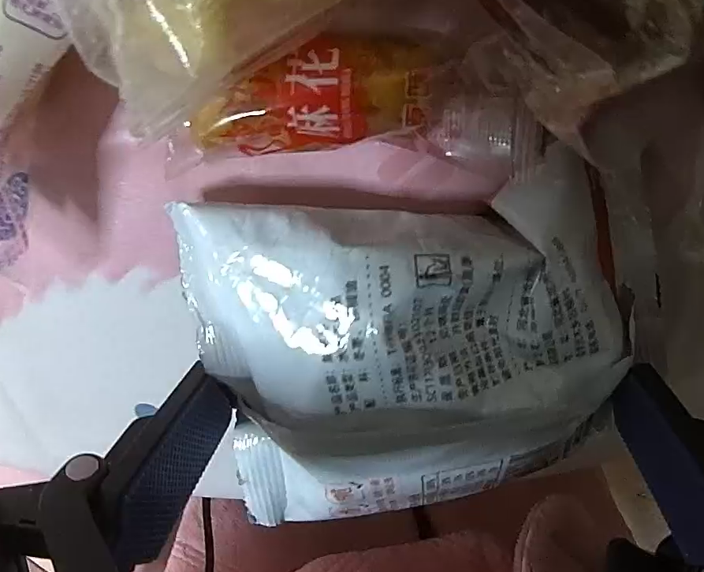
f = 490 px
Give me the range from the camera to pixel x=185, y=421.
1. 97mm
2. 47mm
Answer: 1
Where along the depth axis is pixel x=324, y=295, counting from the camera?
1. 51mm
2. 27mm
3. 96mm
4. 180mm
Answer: 3
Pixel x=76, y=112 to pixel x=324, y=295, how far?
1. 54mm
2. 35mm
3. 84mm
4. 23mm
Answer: 3
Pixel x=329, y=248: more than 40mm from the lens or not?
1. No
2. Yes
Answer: 2
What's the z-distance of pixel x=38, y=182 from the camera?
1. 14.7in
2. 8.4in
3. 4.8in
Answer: 3
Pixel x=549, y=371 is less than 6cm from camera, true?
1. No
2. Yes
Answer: 1
